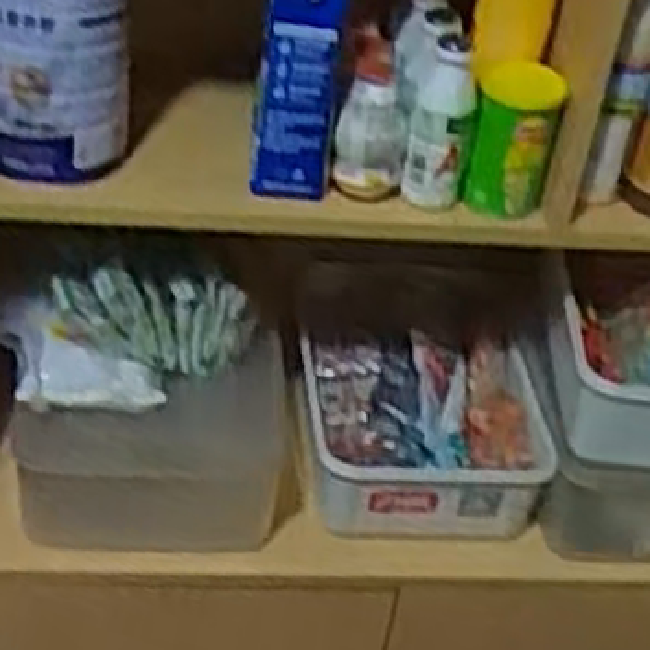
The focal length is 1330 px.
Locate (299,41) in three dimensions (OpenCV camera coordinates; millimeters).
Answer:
(-20, -216, 1040)

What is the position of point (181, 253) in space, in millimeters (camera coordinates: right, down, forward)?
(-131, -65, 1221)

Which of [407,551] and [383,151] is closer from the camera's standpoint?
[383,151]

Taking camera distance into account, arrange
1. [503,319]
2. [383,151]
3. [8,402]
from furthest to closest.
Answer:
[503,319], [8,402], [383,151]

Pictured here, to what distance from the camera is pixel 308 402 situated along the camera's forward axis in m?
1.274

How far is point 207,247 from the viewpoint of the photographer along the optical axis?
122.0 cm

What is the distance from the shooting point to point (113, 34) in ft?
3.527

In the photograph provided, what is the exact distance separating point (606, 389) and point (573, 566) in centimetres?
20.2

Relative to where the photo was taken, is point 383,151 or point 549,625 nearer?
point 383,151

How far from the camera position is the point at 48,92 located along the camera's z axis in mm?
1039

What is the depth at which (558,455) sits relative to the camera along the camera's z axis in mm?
1209

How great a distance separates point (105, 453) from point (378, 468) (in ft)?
0.822

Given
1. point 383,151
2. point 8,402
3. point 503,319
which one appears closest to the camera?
point 383,151

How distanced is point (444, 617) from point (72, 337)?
45.1cm

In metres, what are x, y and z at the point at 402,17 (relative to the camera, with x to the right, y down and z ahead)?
(0.066, -0.264, 1.179)

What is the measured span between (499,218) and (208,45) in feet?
1.086

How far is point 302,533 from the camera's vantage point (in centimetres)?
127.6

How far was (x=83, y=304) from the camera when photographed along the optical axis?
1.182m

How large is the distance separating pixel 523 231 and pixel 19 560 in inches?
20.82

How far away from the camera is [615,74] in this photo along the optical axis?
1103 millimetres

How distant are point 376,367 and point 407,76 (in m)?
0.329

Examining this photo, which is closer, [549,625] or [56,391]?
[56,391]

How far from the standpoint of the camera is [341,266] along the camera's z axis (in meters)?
1.485
